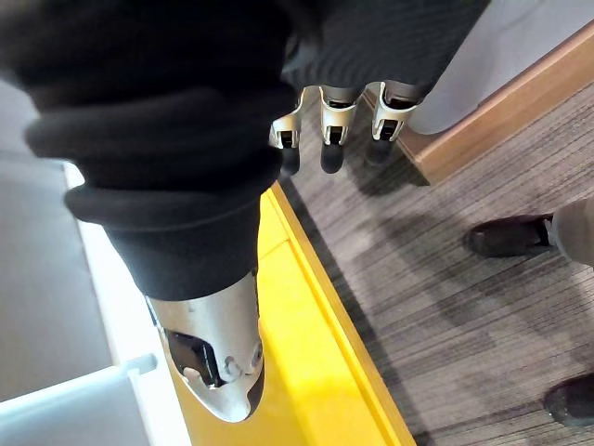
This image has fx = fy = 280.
Query: Does the spot at pixel column 330, row 265 sit beyond the 10 inches mark from the camera? Format: JSON
Result: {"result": true}
Query: Distance from the spot at pixel column 330, row 265 to the spot at pixel column 427, row 31 in inches? Round it. Format: JSON
Result: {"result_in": 25}
Query: Which is further off, the spot at pixel column 425, row 116 or the spot at pixel column 574, row 416? Format: JSON
Result: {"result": "spot at pixel column 574, row 416"}
Query: What depth would a depth sensor at the camera report for the spot at pixel column 427, row 31 in inches? Round it. Format: JSON
Result: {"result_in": 3}
Query: Say the depth of the spot at pixel column 127, row 409. Give it in inches. Round it. Format: JSON
Result: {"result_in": 35}
Query: I want to know how far the spot at pixel column 108, row 232 is from the spot at pixel column 425, row 116. Give it in inches. Round it. Format: JSON
Result: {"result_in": 15}
Query: How far is the spot at pixel column 108, row 232 from me, looking through this camera in inches? Round it. Format: JSON
Result: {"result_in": 2}
Query: Is the spot at pixel column 493, row 89 nearer than 30 inches to the camera or not? Format: JSON
Result: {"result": true}
